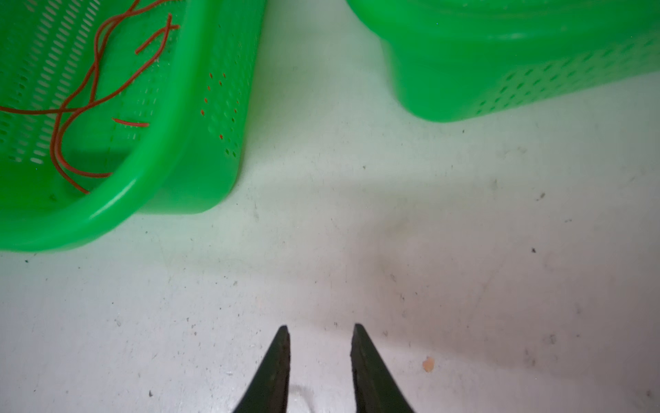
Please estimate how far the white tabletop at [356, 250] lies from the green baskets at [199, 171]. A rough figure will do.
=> approximately 0.11m
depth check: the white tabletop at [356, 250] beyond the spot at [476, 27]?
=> yes
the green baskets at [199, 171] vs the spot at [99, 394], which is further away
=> the spot at [99, 394]
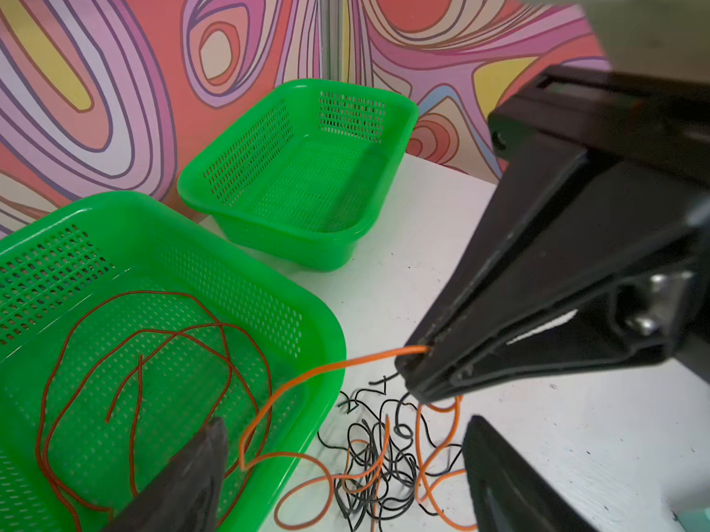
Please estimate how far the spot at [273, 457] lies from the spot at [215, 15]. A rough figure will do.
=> approximately 0.52m
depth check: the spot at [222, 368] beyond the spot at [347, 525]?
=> yes
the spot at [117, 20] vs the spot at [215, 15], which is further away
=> the spot at [215, 15]
